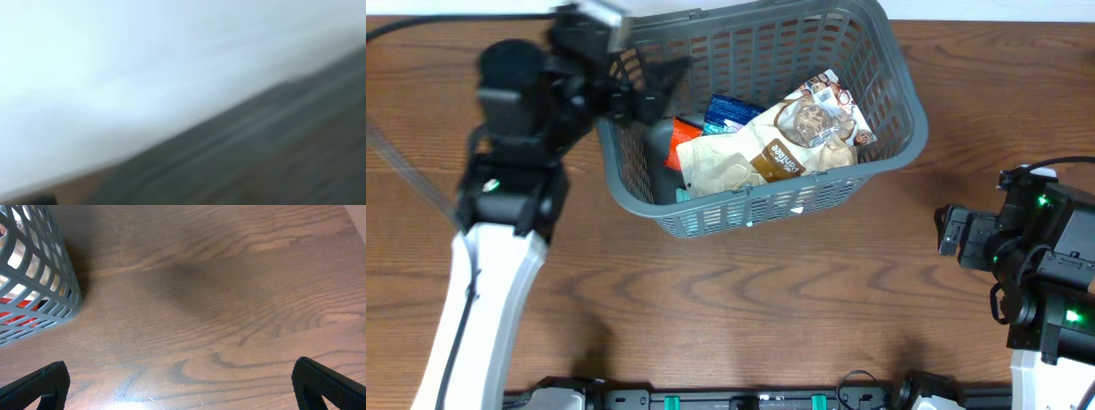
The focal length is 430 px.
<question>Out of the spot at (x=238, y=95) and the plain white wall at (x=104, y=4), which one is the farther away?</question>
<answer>the spot at (x=238, y=95)</answer>
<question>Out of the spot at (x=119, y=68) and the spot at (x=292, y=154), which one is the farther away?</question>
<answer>the spot at (x=119, y=68)</answer>
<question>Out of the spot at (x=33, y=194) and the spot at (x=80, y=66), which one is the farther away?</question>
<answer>the spot at (x=33, y=194)</answer>
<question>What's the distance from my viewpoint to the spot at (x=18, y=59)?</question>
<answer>45.3 centimetres</answer>
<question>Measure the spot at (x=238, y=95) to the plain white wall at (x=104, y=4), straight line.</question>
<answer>23.2 centimetres</answer>
